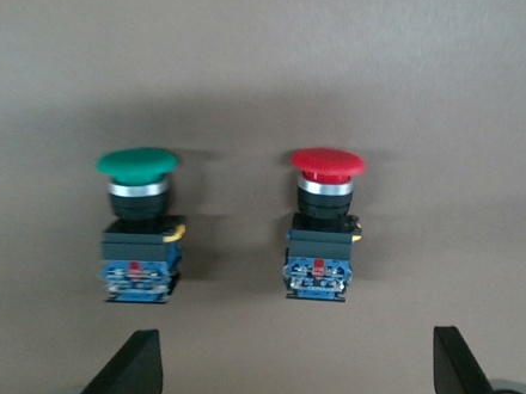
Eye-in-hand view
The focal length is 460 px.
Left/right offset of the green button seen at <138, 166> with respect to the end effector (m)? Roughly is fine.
left by 0.08
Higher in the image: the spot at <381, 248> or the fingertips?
the spot at <381, 248>
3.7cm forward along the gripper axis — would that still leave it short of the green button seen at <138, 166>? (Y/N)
Y
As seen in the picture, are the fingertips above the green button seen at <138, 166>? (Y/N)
N
